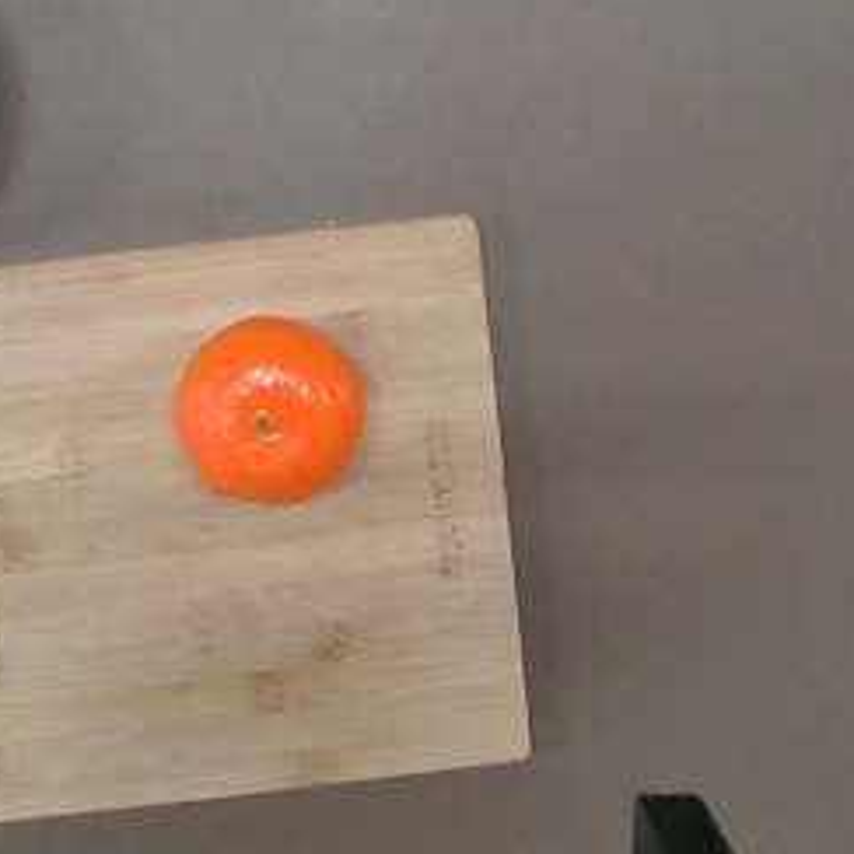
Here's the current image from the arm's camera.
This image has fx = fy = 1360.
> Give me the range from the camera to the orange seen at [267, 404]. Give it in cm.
51.1cm
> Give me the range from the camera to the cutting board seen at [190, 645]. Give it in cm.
57.9cm
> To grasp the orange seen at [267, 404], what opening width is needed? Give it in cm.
7.3cm
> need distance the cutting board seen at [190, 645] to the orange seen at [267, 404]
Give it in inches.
5.2in
